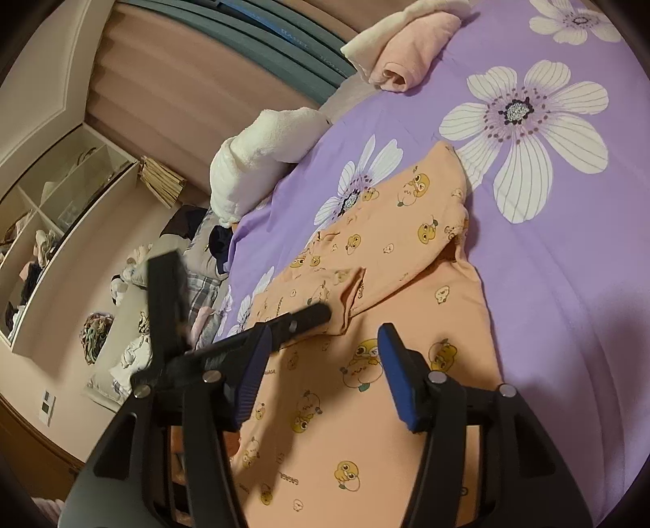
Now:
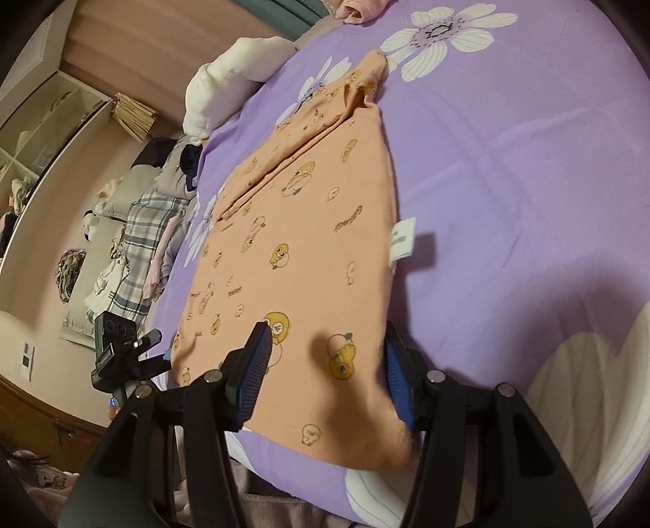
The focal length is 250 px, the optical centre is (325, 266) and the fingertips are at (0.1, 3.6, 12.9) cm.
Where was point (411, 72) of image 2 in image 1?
[512, 203]
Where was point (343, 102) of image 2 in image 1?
[419, 242]
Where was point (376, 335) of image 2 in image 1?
out of view
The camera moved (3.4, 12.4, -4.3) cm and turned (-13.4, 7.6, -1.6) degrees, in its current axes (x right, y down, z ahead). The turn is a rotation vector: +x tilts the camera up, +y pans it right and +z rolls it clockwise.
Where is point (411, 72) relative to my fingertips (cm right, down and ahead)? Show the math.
Same point in image 1: (512, 203)
Lens distortion: too large to triangulate
Depth by eye ~ 19.2 cm
Right of the camera ~ 9.0 cm
Down from the camera ~ -20.3 cm
From the fingertips = (right, down, depth) - fingertips = (9.0, -20.3, 19.2) - (0.1, 3.6, 12.9) = (8.9, -23.9, 6.3) cm
Between the fingers? no
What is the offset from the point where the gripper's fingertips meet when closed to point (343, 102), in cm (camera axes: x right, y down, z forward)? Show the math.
Same point in image 1: (419, 242)
Lens distortion: too large to triangulate
Depth by eye ~ 25.0 cm
Right of the camera ~ 2.1 cm
Down from the camera ~ -19.3 cm
From the fingertips = (right, down, depth) - fingertips = (2.1, -19.3, 25.0) - (0.1, 3.6, 12.9) = (2.0, -22.9, 12.1) cm
Between the fingers? no
